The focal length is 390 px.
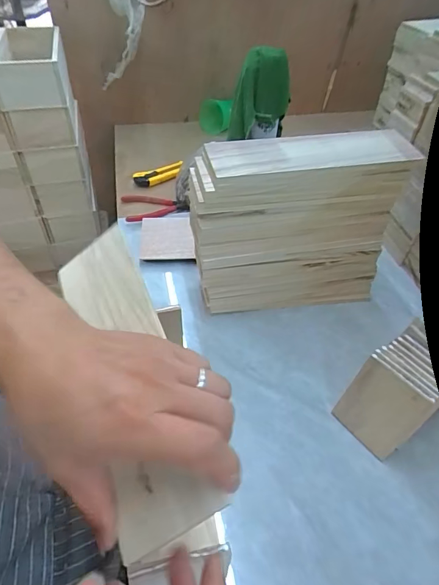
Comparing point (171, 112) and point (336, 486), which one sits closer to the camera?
point (336, 486)

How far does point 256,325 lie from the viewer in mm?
565

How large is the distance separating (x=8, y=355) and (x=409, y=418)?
1.241 feet

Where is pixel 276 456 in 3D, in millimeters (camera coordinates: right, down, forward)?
(64, 185, 441)

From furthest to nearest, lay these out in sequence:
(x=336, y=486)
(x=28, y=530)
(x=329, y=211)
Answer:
(x=329, y=211) → (x=336, y=486) → (x=28, y=530)

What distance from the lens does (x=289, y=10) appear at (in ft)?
2.70

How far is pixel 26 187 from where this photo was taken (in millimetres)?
801

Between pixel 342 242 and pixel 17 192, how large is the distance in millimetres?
661

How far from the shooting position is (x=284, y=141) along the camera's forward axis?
1.501 ft

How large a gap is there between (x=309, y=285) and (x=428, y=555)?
33.1 cm

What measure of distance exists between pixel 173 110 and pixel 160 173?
39.4cm

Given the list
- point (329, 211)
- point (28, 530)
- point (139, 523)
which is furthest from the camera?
point (329, 211)

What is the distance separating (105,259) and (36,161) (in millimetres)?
546

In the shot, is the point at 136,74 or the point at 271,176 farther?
the point at 136,74

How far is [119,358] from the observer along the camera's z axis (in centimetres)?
22.4

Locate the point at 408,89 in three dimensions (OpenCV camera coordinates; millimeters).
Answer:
(307, -330, 635)

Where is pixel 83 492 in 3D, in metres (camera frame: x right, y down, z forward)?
(-0.077, 0.114, 0.223)

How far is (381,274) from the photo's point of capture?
637 millimetres

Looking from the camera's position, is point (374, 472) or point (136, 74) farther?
point (136, 74)

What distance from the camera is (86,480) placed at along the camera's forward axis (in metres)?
0.22

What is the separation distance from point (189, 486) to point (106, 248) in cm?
21.3

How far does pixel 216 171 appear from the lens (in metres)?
0.42

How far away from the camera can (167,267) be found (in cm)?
63.4
